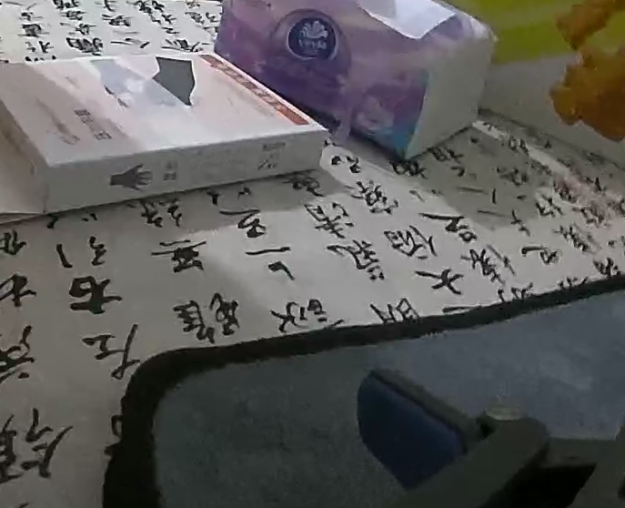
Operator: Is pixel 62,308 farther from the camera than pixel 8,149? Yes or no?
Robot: No.
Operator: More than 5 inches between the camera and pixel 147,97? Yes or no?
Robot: Yes.
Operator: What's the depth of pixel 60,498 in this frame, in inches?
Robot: 5.7
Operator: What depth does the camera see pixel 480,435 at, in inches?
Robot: 4.1
